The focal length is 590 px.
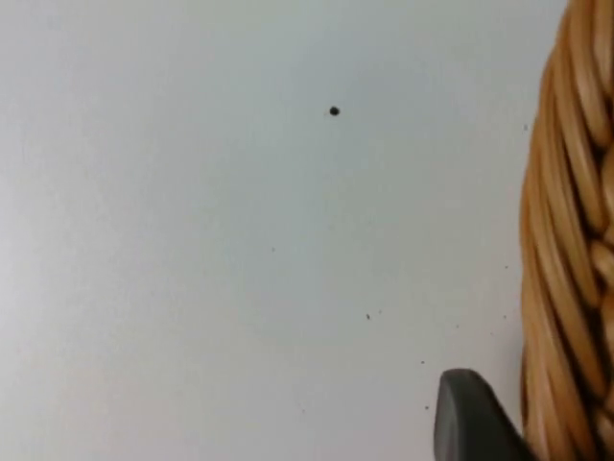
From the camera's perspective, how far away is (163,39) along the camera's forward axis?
0.146 meters

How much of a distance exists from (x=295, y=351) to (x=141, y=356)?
0.039m

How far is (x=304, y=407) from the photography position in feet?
0.484

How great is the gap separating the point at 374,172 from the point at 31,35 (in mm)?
92

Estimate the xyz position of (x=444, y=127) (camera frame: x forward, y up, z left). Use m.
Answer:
(0.141, 0.027, -0.032)

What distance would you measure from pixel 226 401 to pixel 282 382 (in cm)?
1.5

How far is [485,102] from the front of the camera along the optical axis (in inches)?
5.52

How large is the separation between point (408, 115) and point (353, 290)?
4.4 centimetres

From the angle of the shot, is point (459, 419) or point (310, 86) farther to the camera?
point (310, 86)

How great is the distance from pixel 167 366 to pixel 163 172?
4.9cm

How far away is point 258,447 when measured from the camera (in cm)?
14.8

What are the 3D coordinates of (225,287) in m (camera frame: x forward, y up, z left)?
(0.148, -0.012, 0.021)

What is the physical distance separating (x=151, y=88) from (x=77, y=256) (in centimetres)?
4.6

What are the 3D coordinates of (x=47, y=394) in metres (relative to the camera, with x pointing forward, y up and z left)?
(0.150, -0.039, 0.067)

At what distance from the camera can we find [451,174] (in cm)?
14.2

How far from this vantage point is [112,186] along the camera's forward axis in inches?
5.84

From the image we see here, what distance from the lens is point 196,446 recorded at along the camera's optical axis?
0.490ft

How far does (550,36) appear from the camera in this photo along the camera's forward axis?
13.8cm

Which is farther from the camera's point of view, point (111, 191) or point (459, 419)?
point (111, 191)

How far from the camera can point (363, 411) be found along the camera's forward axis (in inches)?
5.76
